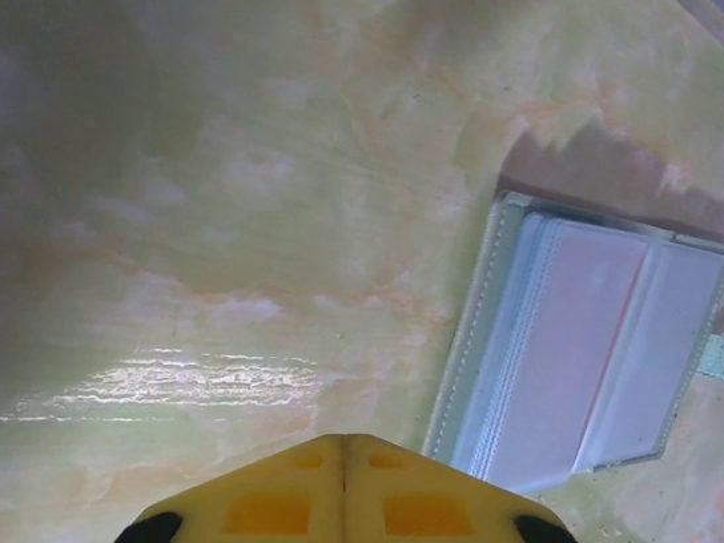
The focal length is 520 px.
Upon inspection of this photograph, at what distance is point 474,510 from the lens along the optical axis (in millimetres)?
66

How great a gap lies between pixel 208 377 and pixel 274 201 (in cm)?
4.3

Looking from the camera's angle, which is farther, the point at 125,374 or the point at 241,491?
the point at 125,374

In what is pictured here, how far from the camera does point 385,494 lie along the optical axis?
0.070 meters

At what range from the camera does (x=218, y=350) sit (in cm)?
11.8

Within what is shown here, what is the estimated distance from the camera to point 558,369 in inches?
6.78

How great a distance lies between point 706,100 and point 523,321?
0.121 m

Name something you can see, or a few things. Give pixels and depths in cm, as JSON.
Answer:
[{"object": "card holder", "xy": [592, 348], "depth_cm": 18.0}, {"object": "green marbled table", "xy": [181, 213], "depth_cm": 10.5}]

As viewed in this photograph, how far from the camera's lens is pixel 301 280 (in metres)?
0.125

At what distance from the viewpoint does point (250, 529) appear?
0.073 metres

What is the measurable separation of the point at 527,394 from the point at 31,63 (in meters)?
0.156

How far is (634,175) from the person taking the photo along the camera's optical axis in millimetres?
188

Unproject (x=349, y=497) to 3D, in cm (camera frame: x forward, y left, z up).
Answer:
(6.9, 0.2, -3.0)

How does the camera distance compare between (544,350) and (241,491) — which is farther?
(544,350)

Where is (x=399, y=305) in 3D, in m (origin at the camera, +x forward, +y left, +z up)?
(0.145, -0.010, -0.009)

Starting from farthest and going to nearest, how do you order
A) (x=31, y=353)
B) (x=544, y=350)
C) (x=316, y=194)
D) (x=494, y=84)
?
(x=544, y=350), (x=494, y=84), (x=316, y=194), (x=31, y=353)

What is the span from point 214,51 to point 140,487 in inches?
3.80

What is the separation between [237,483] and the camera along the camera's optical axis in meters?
0.072
